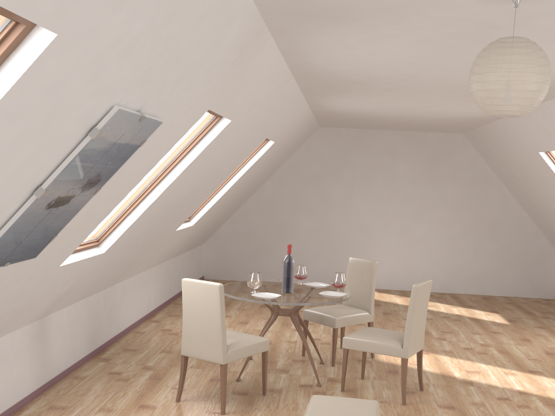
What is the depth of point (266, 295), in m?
5.652
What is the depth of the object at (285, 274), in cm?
604.0
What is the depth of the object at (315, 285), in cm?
635.2
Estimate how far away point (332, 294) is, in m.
5.884
